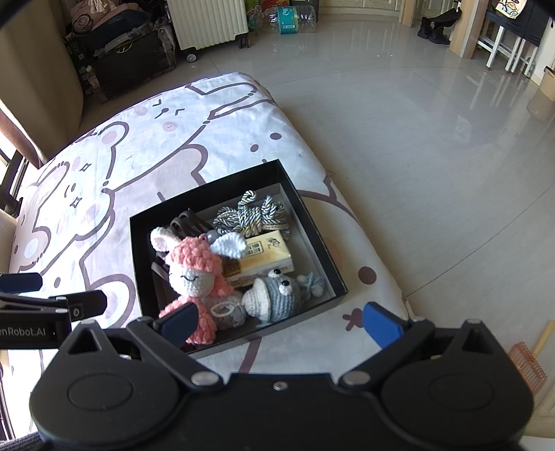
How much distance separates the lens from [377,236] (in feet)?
1.64

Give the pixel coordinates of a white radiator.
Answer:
(207,20)

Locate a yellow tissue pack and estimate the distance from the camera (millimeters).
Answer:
(267, 256), 262 millimeters

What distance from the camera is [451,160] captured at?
588 mm

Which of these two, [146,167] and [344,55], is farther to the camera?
[344,55]

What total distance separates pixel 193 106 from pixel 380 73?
0.77 m

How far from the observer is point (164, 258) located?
9.57 inches

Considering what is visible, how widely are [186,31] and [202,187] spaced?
109.8cm

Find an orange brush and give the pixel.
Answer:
(527, 364)

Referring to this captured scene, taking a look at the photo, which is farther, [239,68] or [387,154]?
[239,68]

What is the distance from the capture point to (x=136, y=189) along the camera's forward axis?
37.3 centimetres

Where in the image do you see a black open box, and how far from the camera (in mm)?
[314, 228], 253 mm

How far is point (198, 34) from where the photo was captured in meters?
0.86

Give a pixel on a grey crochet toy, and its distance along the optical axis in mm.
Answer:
(277,295), 237 mm

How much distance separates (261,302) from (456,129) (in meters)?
0.84

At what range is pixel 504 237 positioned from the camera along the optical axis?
0.47 metres

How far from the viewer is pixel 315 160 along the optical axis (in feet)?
1.31

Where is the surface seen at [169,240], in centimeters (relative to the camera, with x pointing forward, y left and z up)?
(24.0, 11.3, 0.0)

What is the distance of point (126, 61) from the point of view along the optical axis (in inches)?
30.34

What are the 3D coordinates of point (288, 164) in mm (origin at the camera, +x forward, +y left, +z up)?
(376, -8, 114)

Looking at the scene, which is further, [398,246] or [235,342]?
[398,246]

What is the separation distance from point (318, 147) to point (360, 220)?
0.752 ft

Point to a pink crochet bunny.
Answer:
[194,271]
